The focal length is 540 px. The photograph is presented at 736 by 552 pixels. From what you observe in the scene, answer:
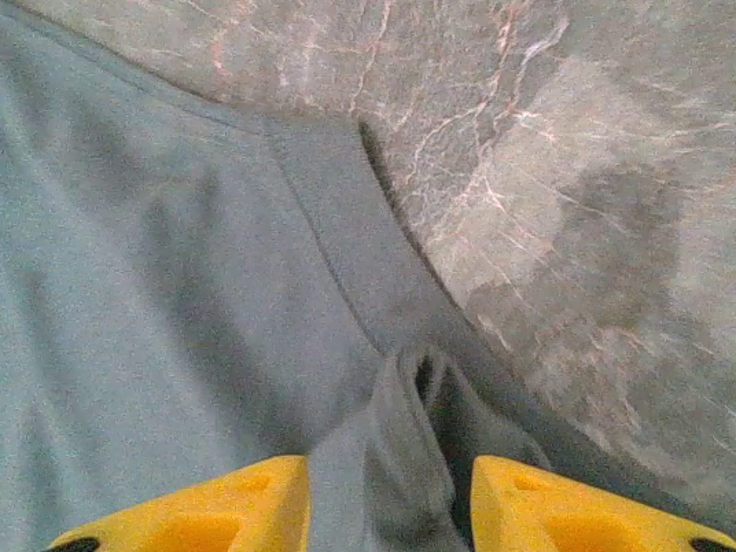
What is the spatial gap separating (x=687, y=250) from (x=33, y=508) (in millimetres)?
270

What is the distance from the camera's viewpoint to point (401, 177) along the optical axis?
0.150 metres

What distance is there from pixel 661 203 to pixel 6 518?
0.953 ft

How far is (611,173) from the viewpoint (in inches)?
5.02

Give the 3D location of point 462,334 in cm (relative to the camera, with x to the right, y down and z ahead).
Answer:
(2.6, 1.6, 14.7)

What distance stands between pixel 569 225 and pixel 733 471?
71 mm

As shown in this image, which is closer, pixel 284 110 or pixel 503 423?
pixel 503 423

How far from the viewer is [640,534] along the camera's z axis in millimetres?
63

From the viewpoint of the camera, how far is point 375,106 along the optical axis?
15.1 centimetres

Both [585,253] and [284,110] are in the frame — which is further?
[284,110]

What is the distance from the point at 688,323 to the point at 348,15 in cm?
12.1

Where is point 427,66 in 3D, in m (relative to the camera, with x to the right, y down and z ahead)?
(0.016, -0.056, 0.143)

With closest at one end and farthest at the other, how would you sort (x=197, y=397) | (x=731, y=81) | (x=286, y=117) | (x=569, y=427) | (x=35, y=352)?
1. (x=731, y=81)
2. (x=569, y=427)
3. (x=286, y=117)
4. (x=197, y=397)
5. (x=35, y=352)

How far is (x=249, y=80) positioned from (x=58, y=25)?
8.7 cm

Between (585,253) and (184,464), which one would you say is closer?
(585,253)

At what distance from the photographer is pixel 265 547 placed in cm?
6.4

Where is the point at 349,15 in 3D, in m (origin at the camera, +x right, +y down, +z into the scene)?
(-0.005, -0.073, 0.151)

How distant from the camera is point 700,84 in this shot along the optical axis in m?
0.118

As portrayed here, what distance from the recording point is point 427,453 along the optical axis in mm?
124

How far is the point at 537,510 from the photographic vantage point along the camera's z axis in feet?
0.229

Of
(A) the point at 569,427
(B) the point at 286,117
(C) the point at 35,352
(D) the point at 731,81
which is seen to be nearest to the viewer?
(D) the point at 731,81

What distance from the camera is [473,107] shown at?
14.0 cm

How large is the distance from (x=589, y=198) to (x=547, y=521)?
0.086 m
